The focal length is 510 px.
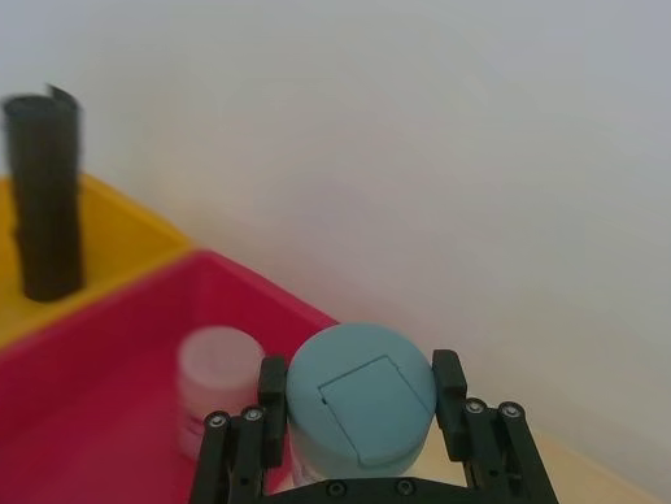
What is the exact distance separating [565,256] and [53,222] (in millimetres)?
361

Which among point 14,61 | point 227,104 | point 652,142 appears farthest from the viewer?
point 14,61

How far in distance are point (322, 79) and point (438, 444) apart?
28.2 cm

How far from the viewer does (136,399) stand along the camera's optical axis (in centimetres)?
36.1

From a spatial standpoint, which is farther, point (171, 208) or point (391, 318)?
point (171, 208)

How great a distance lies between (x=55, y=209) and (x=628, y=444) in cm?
44.2

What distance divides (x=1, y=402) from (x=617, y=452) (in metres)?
0.406

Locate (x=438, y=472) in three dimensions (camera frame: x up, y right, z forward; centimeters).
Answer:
(-15.6, 7.3, 36.1)

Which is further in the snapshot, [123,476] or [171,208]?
[171,208]

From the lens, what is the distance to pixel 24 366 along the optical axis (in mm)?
298

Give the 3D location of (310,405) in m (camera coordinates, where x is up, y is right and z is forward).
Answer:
(-0.047, -0.007, 0.156)

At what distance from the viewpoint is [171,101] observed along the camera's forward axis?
47.3 cm

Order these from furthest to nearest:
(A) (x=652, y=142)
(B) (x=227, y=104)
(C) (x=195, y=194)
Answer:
(C) (x=195, y=194)
(B) (x=227, y=104)
(A) (x=652, y=142)

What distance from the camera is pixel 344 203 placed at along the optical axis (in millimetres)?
411

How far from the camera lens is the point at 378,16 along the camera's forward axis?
0.343 metres

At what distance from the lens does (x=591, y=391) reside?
356 mm

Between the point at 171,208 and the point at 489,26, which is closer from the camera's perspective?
the point at 489,26

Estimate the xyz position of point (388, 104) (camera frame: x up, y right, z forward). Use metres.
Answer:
(0.104, 0.037, 0.361)

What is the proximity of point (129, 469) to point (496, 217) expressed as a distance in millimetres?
288

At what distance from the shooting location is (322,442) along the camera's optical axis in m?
0.150

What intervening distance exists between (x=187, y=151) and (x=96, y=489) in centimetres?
29.9

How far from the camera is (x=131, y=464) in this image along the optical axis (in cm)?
32.0

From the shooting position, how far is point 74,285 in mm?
418
